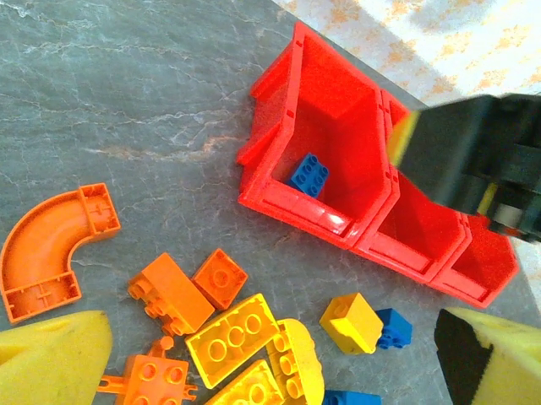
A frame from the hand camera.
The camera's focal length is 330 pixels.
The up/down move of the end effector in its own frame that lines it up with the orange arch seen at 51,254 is 3.3 cm down.
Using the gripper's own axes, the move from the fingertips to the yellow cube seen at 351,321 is 6.6 cm right, 13.3 cm down and 13.4 cm forward.
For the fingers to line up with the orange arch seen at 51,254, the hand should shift 12.2 cm left.
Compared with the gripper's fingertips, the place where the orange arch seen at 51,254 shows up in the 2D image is higher.
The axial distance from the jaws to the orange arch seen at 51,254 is 8.2 cm.
